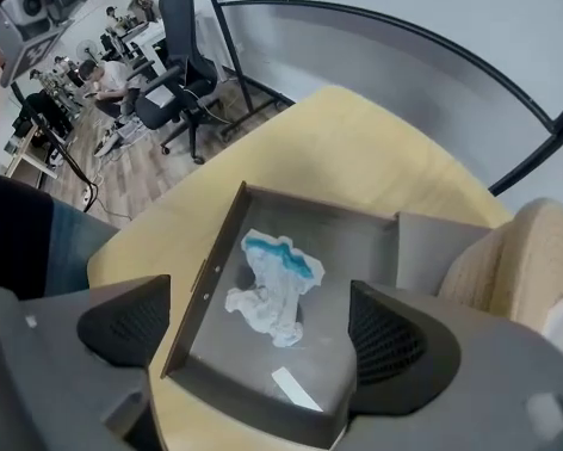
Q1. closer to camera: the point at 141,171 or the point at 142,323? Use a full sentence.
A1. Of the point at 141,171 and the point at 142,323, the shallower in depth is the point at 142,323.

Q2. Depth to the point at 178,267, please. [centimetres] Use a full sentence.
A2. Seen from the camera, the point at 178,267 lies at a depth of 22.2 cm.

Q3. Let me know the depth of the point at 184,248. [centimetres] Use a full sentence.
A3. From where the picture was taken, the point at 184,248 is about 22.9 cm away.

Q4. Can you tell me which is farther away, the point at 278,267 or the point at 132,166? Use a full sentence.
A4. Ranking the point at 278,267 and the point at 132,166 by depth, the farther comes out as the point at 132,166.

Q5. I'm wondering how far the point at 142,323 is from the point at 141,171. [centimetres] Use a full sentence.
A5. As the crow flies, the point at 141,171 to the point at 142,323 is 167.6 cm.

Q6. the depth at the point at 396,135, in centimetres? Use a full sentence.
A6. In camera coordinates, the point at 396,135 has a depth of 26.4 cm.

Q7. Estimate the real-world distance between the point at 396,135 and the point at 184,248. [centimetres] Use a full sentence.
A7. The point at 184,248 lies at a distance from the point at 396,135 of about 38.6 cm.

